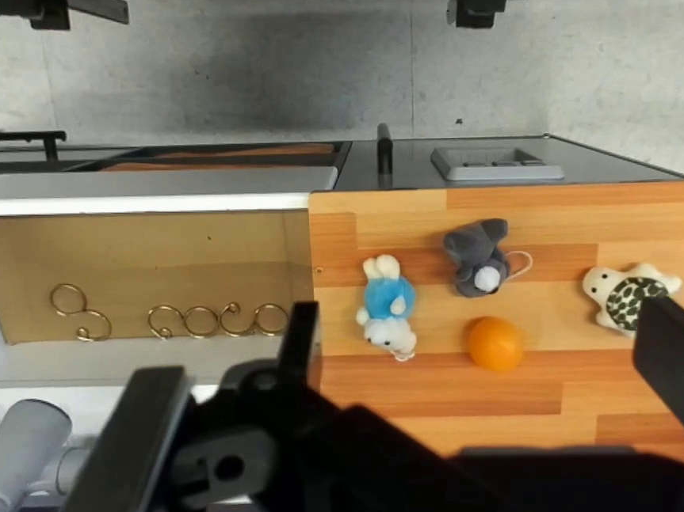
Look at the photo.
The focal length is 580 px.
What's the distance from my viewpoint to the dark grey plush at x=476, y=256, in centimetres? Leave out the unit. 41.6
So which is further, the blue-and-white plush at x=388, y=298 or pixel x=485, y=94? pixel x=485, y=94
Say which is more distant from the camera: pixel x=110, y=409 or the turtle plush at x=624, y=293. pixel x=110, y=409
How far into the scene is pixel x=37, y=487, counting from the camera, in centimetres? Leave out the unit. 46.2
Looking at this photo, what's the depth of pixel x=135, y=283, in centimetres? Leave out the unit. 58.1
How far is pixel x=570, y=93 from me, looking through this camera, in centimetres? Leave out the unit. 101.8
